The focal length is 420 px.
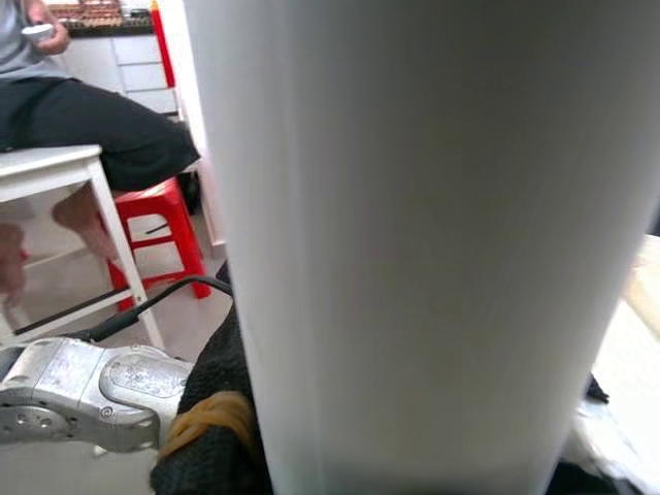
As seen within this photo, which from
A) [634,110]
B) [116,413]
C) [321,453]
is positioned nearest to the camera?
[634,110]

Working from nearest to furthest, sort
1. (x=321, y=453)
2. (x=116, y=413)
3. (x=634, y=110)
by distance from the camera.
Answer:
1. (x=634, y=110)
2. (x=321, y=453)
3. (x=116, y=413)

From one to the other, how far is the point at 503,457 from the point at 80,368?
26.3cm

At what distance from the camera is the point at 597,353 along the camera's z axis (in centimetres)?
6.6

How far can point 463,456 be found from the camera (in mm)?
64

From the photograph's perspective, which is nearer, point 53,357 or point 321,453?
point 321,453

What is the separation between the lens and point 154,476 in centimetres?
6.3

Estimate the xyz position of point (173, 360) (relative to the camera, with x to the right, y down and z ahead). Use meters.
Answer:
(-0.101, 0.077, 0.269)

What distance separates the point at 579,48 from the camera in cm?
4.1

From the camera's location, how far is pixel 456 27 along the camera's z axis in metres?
0.041

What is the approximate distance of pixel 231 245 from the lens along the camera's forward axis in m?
0.063

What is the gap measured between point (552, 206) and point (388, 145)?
0.020 metres

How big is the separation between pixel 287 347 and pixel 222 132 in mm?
32

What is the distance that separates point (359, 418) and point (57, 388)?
24.8 cm

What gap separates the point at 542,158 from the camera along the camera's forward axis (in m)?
0.044

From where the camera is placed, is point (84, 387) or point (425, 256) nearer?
point (425, 256)

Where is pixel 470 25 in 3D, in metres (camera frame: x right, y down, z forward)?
(0.014, -0.021, 0.041)

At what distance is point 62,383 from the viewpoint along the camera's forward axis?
0.244m

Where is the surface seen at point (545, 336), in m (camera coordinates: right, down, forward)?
(0.028, 0.013, 0.055)

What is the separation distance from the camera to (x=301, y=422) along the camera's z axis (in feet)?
0.216

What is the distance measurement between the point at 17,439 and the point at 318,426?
0.269m

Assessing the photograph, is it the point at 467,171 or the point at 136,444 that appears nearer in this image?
the point at 467,171

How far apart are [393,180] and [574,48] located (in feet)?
0.071
